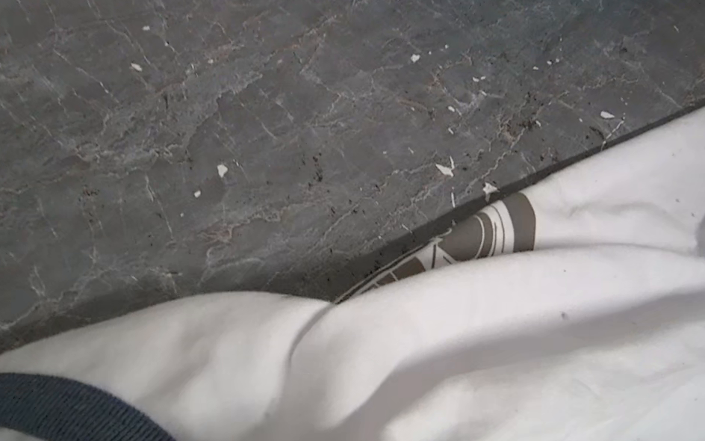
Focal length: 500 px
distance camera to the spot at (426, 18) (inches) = 13.3
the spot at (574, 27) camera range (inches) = 14.8
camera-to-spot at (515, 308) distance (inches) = 8.2
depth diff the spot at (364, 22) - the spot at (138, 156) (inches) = 3.7
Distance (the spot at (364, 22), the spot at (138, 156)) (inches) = 6.5
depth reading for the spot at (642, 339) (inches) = 8.3
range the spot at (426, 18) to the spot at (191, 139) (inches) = 7.1
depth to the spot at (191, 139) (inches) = 9.3
